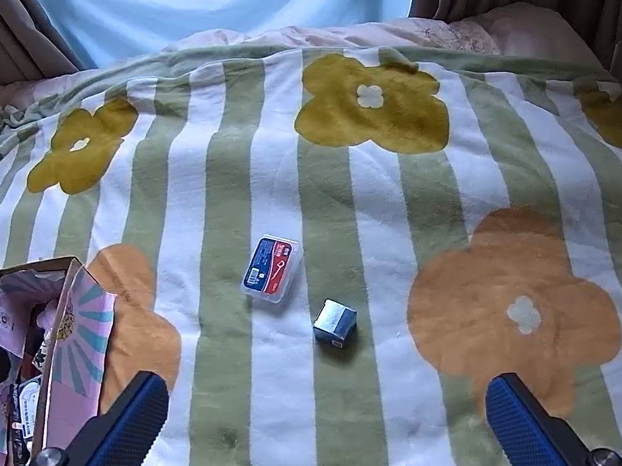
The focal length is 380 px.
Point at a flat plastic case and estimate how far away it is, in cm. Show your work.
Location: (271, 268)
Edges: (261, 297), (285, 239)
Apparent span = √((285 − 261)² + (297 − 239)²) = 63 px
Actual span ≈ 7.7 cm
Depth = focal length × actual span ÷ apparent span = 380 × 7.7 ÷ 63 = 46.4 cm
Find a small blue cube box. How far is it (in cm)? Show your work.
Location: (334, 323)
Edges: (327, 344), (343, 304)
Apparent span = √((343 − 327)² + (344 − 304)²) = 43 px
Actual span ≈ 4.7 cm
Depth = focal length × actual span ÷ apparent span = 380 × 4.7 ÷ 43 = 41.5 cm
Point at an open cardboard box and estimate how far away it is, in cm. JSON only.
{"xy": [76, 342], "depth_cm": 37.3}
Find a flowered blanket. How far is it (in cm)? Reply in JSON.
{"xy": [448, 193], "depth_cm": 46.6}
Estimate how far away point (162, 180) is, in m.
0.54
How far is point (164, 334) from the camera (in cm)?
44.4
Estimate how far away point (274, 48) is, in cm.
65.2
